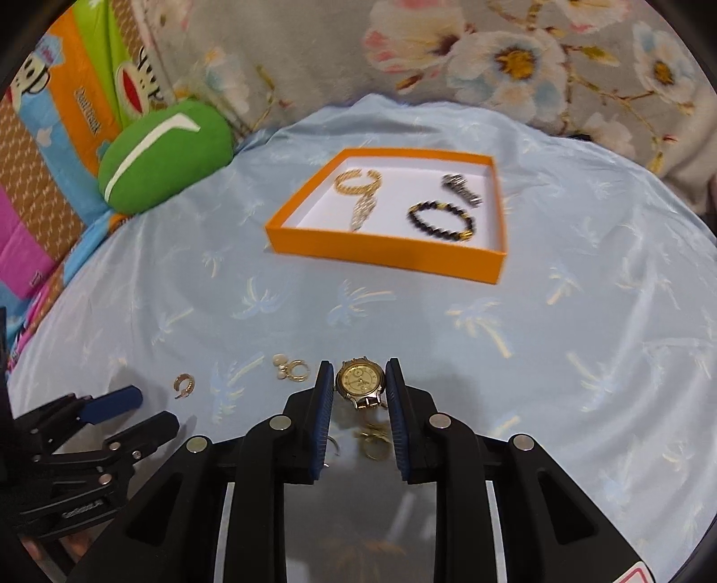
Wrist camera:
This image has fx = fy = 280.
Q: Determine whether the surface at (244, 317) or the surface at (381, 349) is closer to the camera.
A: surface at (381, 349)
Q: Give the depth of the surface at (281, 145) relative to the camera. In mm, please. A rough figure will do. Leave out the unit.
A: 452
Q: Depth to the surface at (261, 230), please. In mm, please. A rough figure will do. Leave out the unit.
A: 295
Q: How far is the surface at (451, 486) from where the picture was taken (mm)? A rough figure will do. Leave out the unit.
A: 51
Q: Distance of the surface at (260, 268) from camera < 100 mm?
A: No
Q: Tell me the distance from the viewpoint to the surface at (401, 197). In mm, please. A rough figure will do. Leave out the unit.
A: 299
